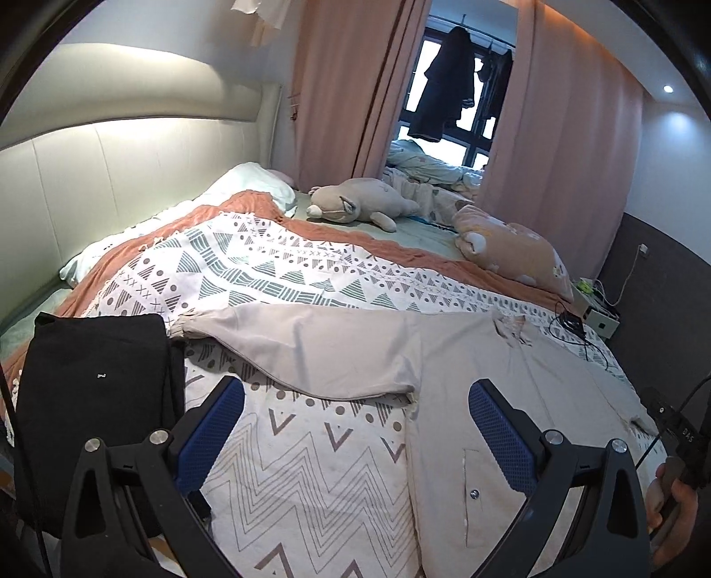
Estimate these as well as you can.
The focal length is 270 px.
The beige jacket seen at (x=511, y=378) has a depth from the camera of 50.4 centimeters.
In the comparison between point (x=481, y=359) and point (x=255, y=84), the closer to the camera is point (x=481, y=359).
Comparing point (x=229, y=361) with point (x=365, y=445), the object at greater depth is point (x=229, y=361).
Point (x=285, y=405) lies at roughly 35.9 centimeters from the camera.
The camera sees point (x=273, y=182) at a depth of 111.8 centimeters.
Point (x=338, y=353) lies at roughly 48.1 centimeters from the camera.
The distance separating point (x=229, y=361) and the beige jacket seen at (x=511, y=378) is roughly 55.3 centimeters.
